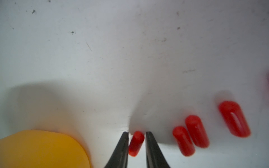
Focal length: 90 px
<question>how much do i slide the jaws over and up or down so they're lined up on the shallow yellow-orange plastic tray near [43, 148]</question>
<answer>8.8 centimeters to the left, then 0.5 centimeters down.</answer>
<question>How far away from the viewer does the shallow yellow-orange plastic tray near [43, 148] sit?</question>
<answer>9.1 centimeters.</answer>
